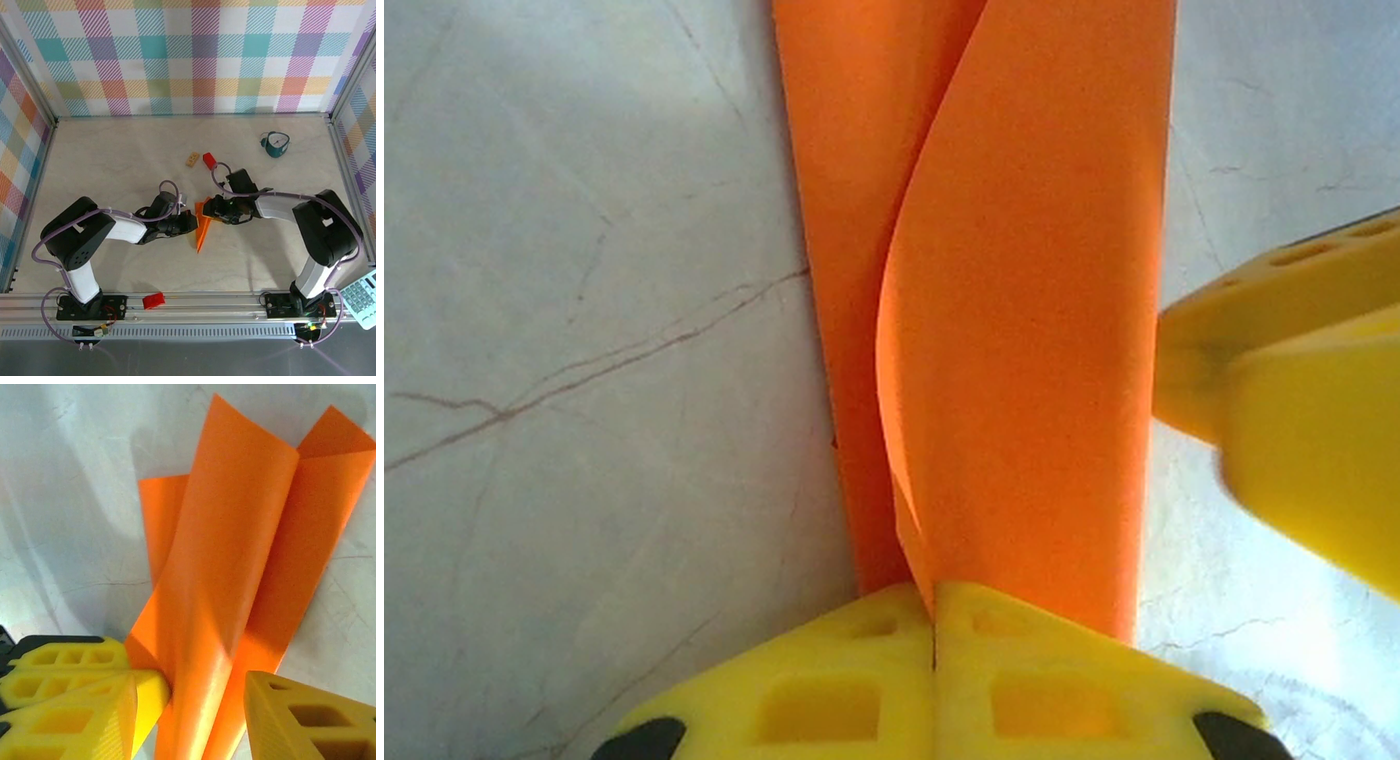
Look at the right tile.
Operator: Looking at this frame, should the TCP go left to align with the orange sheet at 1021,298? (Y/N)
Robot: N
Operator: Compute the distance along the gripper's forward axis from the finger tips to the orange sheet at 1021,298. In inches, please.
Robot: 0.7 inches
